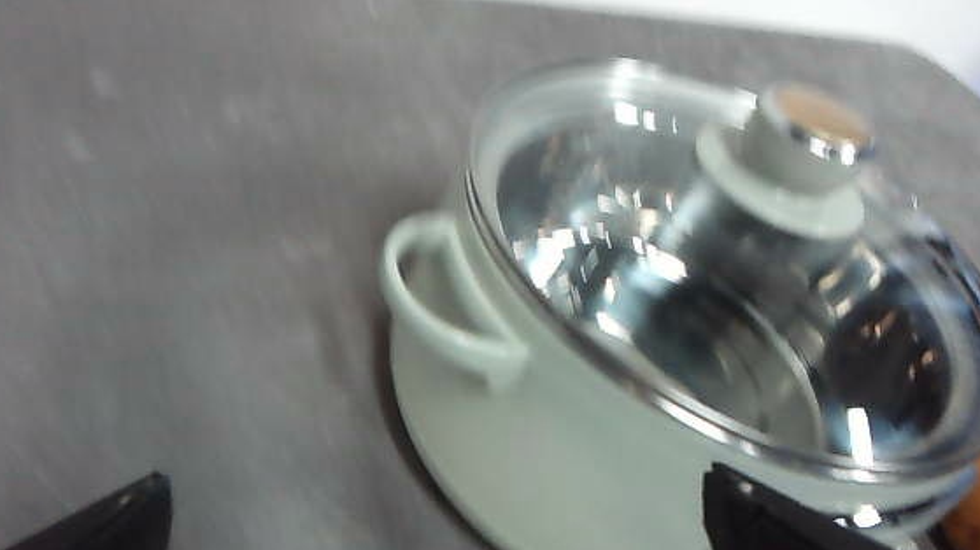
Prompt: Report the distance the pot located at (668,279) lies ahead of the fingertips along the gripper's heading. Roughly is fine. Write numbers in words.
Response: Twenty-nine centimetres

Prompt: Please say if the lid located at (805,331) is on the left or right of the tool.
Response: Right

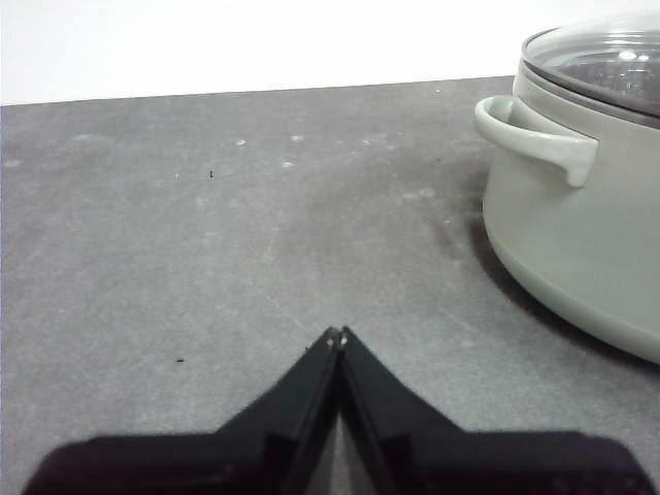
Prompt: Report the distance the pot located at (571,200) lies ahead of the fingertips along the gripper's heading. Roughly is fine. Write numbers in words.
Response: Twelve centimetres

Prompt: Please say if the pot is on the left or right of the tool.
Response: Right

